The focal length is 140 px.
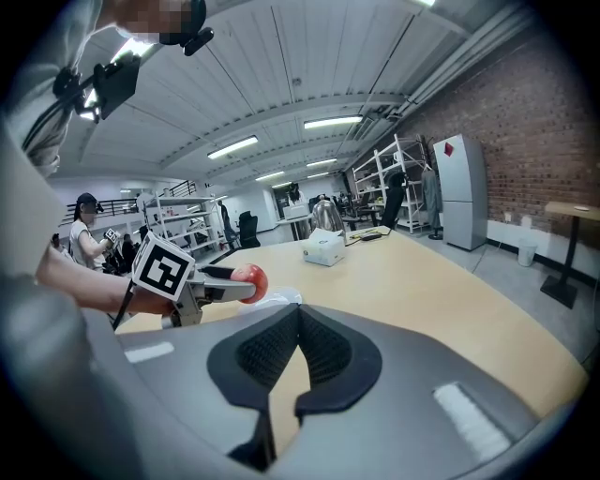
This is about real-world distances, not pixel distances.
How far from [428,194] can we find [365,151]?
3.407 m

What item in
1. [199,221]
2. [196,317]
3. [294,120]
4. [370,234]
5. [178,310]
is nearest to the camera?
[178,310]

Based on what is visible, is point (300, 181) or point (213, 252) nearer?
point (213, 252)

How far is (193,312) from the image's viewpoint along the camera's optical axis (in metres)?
0.165

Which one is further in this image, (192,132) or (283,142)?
(283,142)

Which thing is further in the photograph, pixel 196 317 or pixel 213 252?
pixel 213 252

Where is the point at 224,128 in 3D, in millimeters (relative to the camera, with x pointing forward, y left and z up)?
(2153, 1467, 2044)

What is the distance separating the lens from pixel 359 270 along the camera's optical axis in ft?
1.241

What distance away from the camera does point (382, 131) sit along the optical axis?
10.250 feet

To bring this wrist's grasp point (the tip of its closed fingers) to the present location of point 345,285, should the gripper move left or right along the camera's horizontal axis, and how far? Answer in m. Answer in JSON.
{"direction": "right", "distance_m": 0.117}

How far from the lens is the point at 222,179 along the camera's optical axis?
4506 millimetres

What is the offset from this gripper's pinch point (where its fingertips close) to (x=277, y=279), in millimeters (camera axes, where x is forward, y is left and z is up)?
(335, 70, -91)

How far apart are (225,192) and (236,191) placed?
1.541ft

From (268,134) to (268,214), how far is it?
2701mm

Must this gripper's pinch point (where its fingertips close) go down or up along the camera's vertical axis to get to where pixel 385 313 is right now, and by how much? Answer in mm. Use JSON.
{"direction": "down", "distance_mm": 87}

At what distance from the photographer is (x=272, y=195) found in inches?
206.43

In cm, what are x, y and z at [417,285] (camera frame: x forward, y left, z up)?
(24.5, -25.1, -10.9)

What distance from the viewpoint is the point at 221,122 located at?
78.87 inches

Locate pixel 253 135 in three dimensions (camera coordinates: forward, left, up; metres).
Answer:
(2.380, 0.930, 1.962)

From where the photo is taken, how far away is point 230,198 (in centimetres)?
497.2

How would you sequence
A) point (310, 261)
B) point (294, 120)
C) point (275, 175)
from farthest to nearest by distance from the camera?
point (275, 175), point (294, 120), point (310, 261)

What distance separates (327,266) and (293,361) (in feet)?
1.016

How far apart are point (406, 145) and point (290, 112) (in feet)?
8.140

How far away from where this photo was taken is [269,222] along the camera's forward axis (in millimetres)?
5102

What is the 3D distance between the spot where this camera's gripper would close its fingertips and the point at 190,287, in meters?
0.157

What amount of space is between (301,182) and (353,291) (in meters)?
5.314

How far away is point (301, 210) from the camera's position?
267.3cm
